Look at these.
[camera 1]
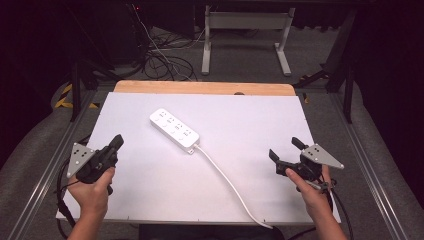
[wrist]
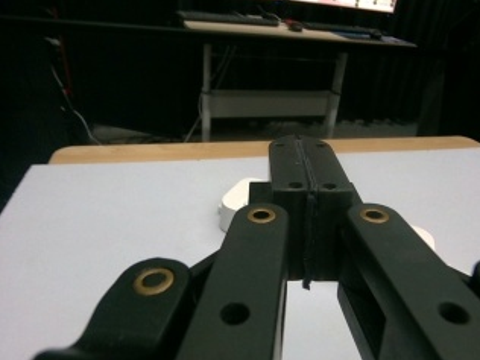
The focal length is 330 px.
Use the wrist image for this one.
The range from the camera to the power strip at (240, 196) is 34.7 cm.
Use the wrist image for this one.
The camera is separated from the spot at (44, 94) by 142.8 cm.
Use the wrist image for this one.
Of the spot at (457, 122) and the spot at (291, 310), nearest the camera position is the spot at (291, 310).
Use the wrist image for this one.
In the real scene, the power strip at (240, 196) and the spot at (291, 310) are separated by 12.9 cm, point to point.
